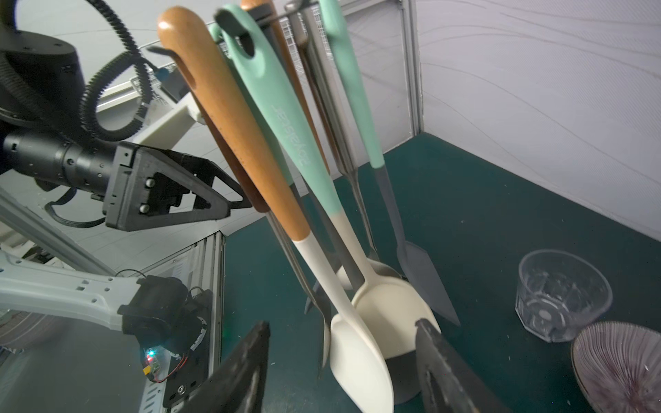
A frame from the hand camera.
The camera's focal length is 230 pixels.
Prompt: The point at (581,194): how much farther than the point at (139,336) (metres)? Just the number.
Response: 0.090

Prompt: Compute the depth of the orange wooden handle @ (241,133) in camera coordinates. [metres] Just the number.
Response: 0.114

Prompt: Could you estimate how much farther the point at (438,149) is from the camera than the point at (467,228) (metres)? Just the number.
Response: 0.243

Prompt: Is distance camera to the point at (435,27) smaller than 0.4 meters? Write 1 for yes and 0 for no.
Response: 0

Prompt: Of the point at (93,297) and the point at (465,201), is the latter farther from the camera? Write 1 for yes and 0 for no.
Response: 1

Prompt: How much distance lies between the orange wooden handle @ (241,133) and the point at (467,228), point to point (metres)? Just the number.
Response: 0.495

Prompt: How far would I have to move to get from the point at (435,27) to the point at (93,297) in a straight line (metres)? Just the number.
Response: 0.854

